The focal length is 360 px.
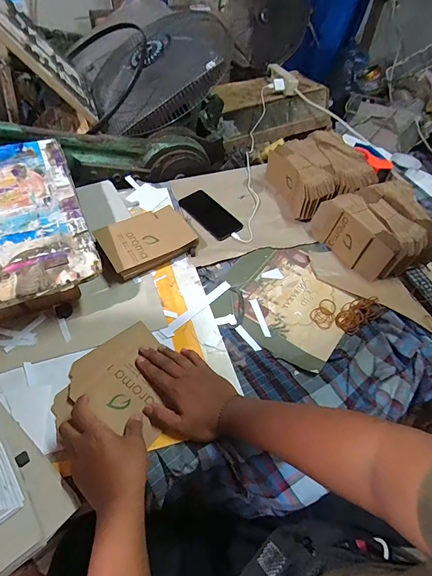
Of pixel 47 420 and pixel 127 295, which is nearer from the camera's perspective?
pixel 47 420

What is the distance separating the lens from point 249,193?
95.0cm

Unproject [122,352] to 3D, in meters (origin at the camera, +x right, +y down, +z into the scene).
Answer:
(-0.163, 0.112, 0.626)

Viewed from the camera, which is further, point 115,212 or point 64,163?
point 115,212

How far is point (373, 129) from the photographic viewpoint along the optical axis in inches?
89.77

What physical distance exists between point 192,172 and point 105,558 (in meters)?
0.89

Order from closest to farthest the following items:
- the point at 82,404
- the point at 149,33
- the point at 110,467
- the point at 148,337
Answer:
1. the point at 110,467
2. the point at 82,404
3. the point at 148,337
4. the point at 149,33

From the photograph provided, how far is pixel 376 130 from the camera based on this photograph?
2.25 metres

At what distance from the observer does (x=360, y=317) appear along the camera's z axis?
71.2 centimetres

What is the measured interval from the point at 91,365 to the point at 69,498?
0.663 ft

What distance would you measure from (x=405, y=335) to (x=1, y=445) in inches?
27.50

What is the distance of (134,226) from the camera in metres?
0.79

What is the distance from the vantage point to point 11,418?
554 millimetres

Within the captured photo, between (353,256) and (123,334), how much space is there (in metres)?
0.52

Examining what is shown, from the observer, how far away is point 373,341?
68.3 centimetres

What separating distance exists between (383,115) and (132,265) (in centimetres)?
224.1

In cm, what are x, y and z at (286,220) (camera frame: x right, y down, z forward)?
(17.6, -16.8, 89.3)

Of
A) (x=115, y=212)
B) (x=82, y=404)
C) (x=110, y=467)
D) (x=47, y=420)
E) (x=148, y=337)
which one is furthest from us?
(x=115, y=212)

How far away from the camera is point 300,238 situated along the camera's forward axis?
2.782 feet

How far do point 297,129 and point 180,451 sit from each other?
1.34 m

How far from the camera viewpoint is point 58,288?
0.60 meters

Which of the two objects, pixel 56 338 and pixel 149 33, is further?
pixel 149 33

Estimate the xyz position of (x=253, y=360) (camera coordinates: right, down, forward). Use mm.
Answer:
(67, 130, 646)
